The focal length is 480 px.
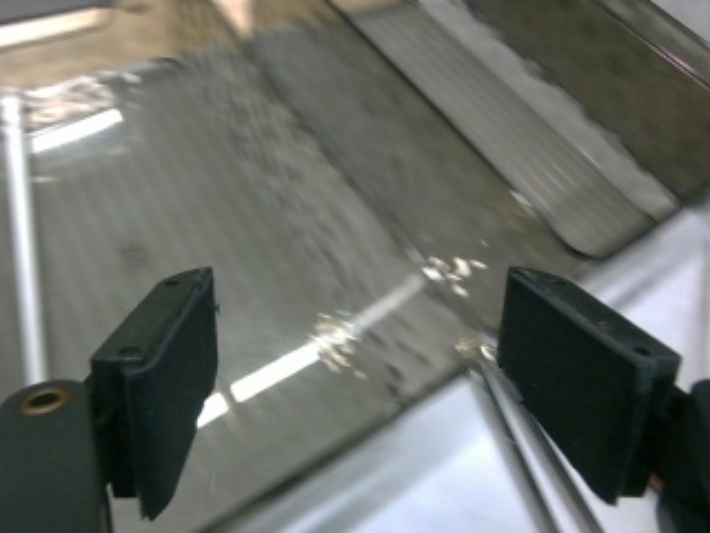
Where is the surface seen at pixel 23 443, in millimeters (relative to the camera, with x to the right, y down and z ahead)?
(-40, 21, 54)

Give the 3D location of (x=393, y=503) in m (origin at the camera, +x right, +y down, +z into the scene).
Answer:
(0.015, 0.095, 0.194)

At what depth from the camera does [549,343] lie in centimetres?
8.6

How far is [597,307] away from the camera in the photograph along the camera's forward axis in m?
0.084

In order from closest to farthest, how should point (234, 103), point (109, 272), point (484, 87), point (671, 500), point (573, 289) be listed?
point (671, 500), point (573, 289), point (109, 272), point (234, 103), point (484, 87)

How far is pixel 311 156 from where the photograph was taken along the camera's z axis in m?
0.191

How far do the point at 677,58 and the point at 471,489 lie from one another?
0.866 feet

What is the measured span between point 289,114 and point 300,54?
4.04 inches

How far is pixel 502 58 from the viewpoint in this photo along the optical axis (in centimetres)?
34.6

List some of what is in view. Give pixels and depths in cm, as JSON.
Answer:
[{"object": "white chopstick", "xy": [23, 254], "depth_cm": 20.9}]

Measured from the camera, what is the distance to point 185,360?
7.7 centimetres

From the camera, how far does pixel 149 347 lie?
0.220 ft

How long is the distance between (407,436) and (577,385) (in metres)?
0.141

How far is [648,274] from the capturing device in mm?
285

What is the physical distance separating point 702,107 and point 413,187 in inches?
6.21

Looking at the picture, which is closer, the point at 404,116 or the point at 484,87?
the point at 404,116

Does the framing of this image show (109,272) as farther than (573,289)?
Yes

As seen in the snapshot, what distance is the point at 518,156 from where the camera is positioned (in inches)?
12.32
